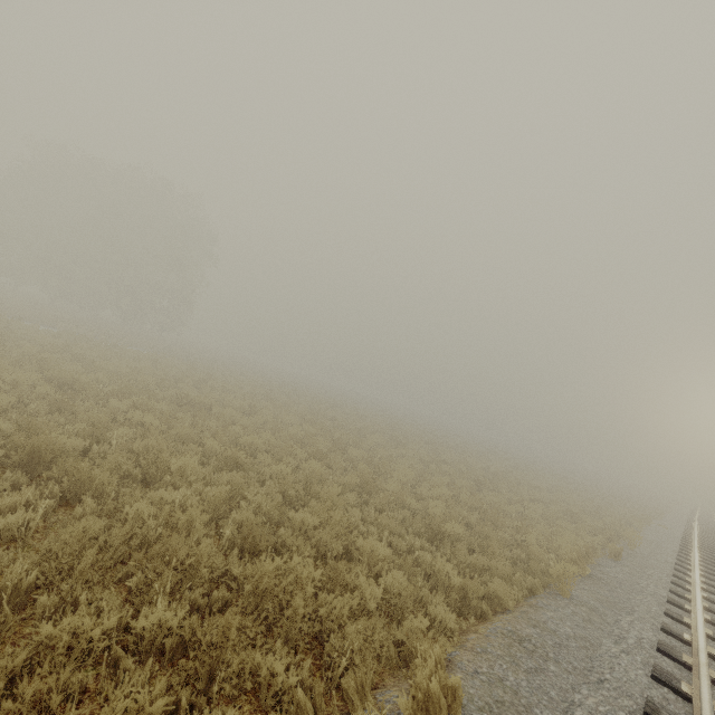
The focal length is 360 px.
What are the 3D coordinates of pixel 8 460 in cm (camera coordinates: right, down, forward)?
(-531, 157, 544)

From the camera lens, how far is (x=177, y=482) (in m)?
6.54

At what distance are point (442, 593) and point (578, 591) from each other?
132 inches

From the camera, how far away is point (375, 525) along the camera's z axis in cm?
776

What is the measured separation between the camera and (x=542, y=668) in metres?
4.30

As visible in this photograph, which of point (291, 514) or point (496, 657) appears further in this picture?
point (291, 514)

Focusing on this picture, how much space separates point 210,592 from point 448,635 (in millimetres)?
3242

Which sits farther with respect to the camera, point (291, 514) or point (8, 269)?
point (8, 269)

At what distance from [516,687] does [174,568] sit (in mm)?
4053

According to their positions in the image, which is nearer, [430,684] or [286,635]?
[430,684]

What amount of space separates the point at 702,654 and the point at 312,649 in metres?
5.69

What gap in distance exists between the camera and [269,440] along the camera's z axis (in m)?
11.1

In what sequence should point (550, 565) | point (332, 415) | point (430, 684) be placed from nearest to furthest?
point (430, 684) → point (550, 565) → point (332, 415)

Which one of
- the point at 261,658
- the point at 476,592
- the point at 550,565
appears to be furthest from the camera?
the point at 550,565

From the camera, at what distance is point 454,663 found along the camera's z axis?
13.4ft

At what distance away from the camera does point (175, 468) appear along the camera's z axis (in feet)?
22.1

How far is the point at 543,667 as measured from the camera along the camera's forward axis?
432cm
